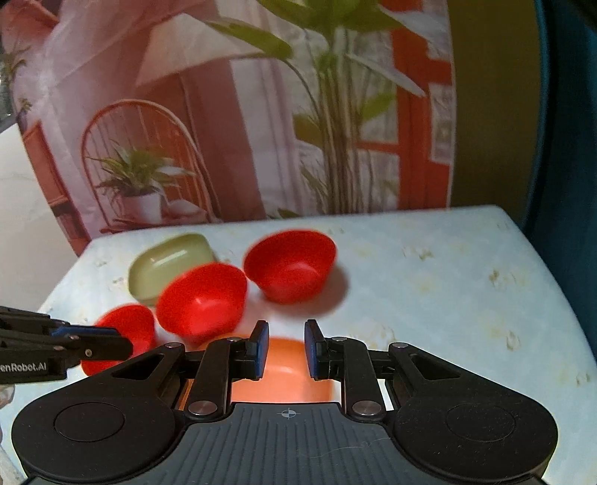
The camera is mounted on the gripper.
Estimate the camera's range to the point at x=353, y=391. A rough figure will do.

~63 millimetres

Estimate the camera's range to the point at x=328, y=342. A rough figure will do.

~100 millimetres

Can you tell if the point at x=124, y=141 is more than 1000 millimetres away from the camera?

No

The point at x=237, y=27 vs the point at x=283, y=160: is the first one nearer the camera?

Yes

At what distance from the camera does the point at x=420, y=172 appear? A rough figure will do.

~465 millimetres

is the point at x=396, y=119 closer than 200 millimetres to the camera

No

